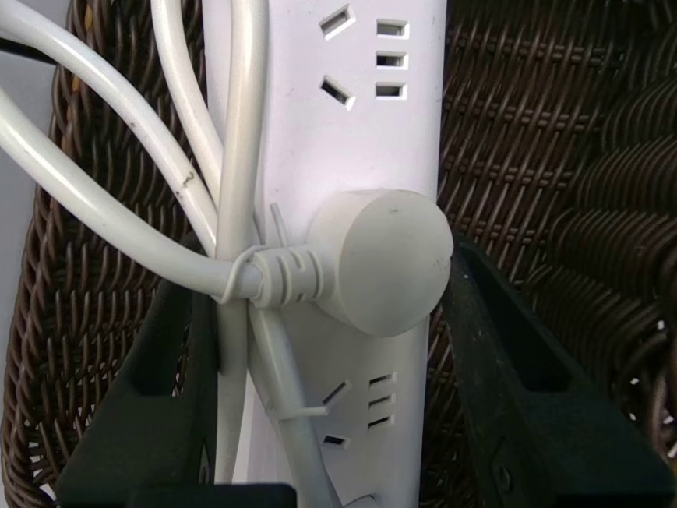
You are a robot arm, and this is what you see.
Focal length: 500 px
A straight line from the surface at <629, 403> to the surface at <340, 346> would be 63 mm long.
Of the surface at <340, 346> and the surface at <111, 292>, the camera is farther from the surface at <111, 292>.
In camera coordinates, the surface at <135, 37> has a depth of 163 mm.
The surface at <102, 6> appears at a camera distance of 151 mm.
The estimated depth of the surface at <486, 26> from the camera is 195 mm.
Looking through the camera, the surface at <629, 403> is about 113 mm away.
